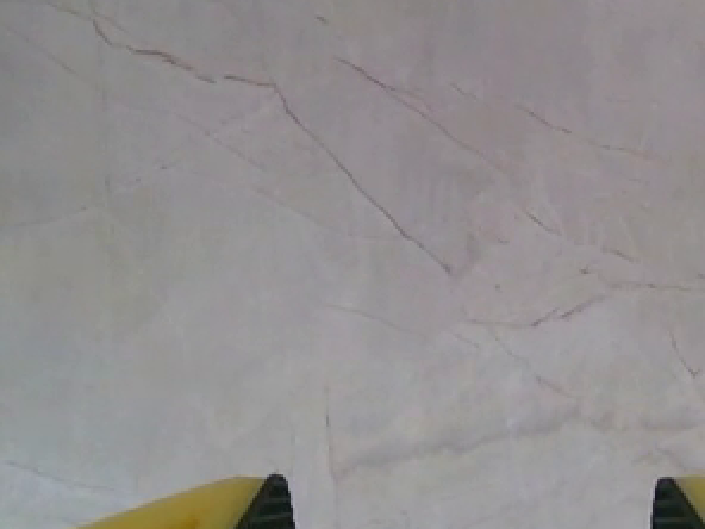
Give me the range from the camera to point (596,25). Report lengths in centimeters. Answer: Roughly 22.1 centimeters.
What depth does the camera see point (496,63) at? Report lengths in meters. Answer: Estimated at 0.212 meters.
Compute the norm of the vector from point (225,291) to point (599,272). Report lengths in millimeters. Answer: Straight line: 95 millimeters.
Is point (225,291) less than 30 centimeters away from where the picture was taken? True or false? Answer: true
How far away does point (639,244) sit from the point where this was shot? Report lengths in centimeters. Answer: Around 23.7 centimeters.
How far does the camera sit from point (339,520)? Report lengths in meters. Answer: Point (339,520) sits about 0.216 meters away.
